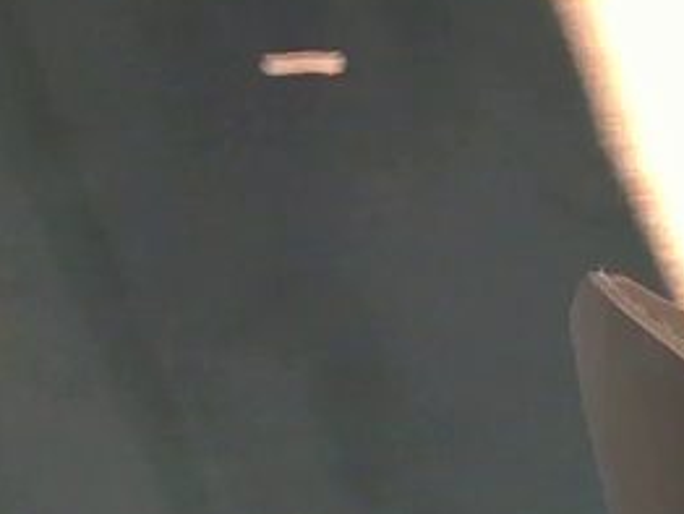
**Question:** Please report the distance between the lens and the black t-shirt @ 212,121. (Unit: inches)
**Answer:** 12.7

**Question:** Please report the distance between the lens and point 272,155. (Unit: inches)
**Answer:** 12.7

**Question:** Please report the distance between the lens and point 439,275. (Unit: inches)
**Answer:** 13.0

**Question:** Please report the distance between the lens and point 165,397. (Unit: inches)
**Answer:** 14.3

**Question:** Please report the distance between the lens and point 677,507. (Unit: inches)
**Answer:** 4.5

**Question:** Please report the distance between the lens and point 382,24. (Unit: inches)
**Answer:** 11.9

